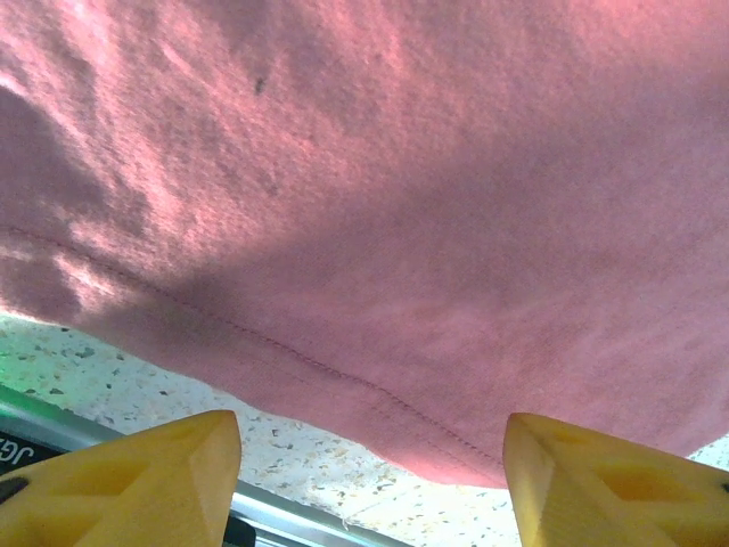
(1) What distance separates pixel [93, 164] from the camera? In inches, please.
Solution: 3.4 in.
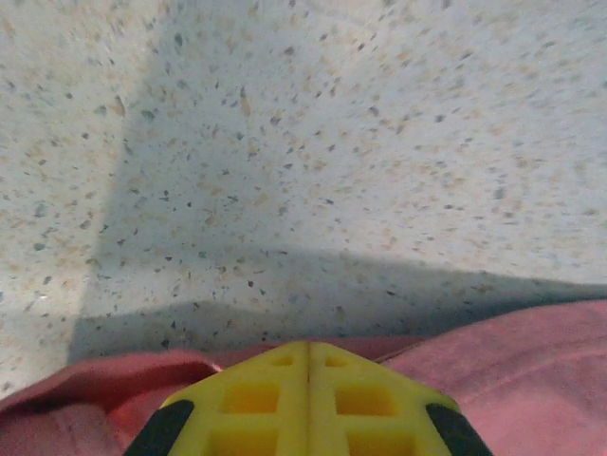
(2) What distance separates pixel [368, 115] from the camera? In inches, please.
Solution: 5.2 in.
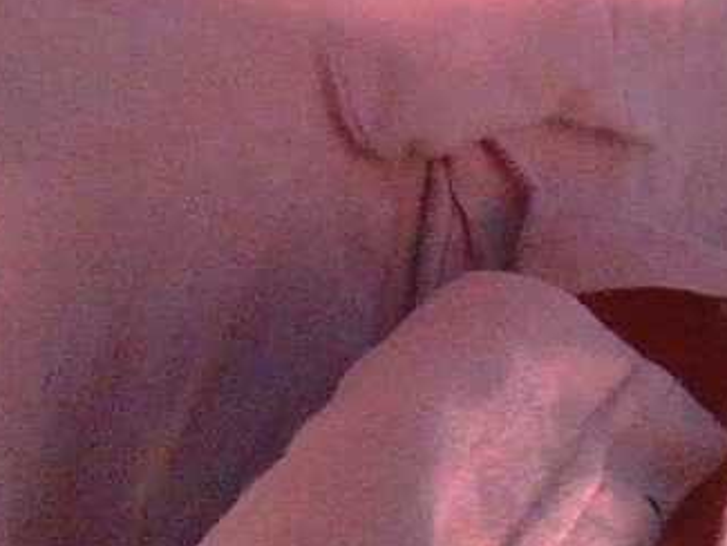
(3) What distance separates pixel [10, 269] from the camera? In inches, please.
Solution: 6.1 in.
